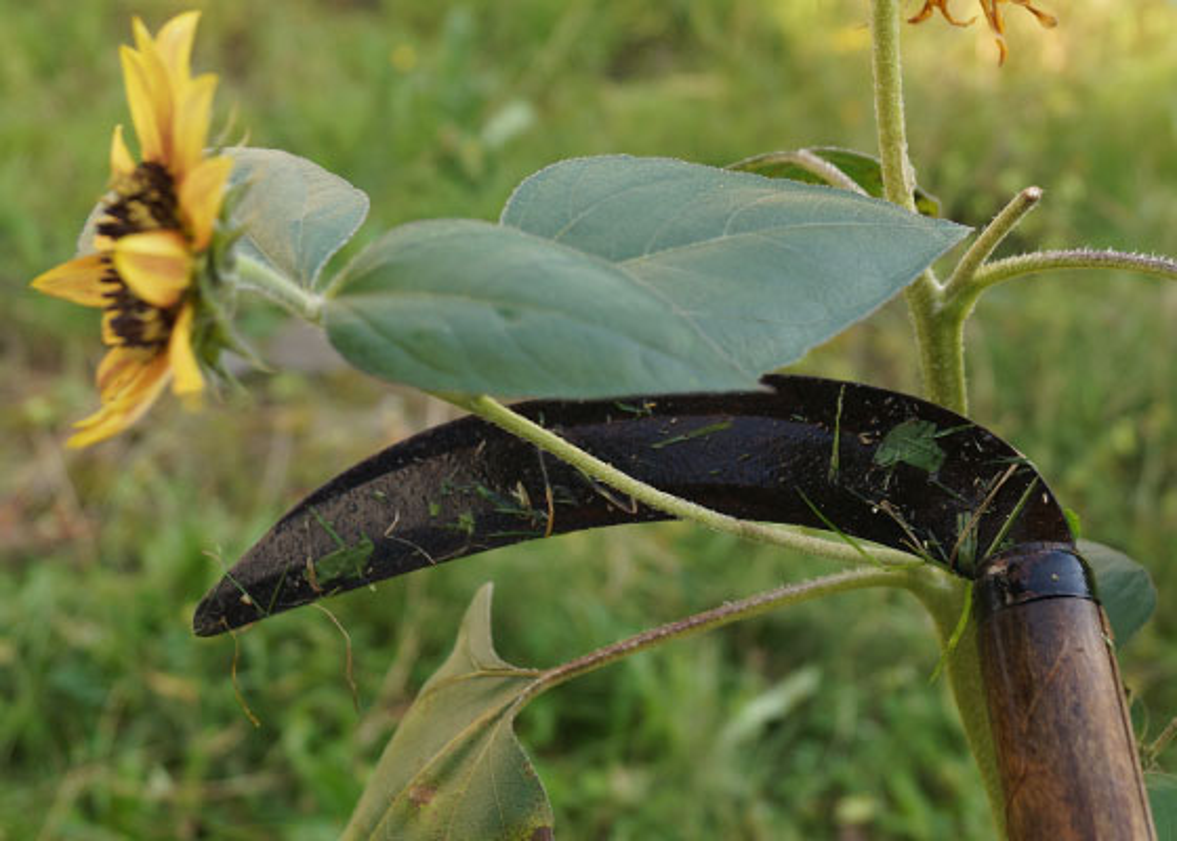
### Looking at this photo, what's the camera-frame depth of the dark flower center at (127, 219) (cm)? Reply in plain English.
The dark flower center at (127, 219) sits 46.6 cm from the camera.

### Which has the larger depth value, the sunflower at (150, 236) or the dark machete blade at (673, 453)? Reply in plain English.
Out of the sunflower at (150, 236) and the dark machete blade at (673, 453), the one further from the camera is the dark machete blade.

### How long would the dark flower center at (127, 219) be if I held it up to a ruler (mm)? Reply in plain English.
The actual length of the dark flower center at (127, 219) is close to 43 mm.

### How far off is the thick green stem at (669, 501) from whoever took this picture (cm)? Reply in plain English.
In this image, the depth of the thick green stem at (669, 501) is roughly 50.7 cm.

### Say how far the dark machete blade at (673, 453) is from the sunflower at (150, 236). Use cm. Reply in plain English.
Straight-line distance, the dark machete blade at (673, 453) to the sunflower at (150, 236): 16.5 cm.

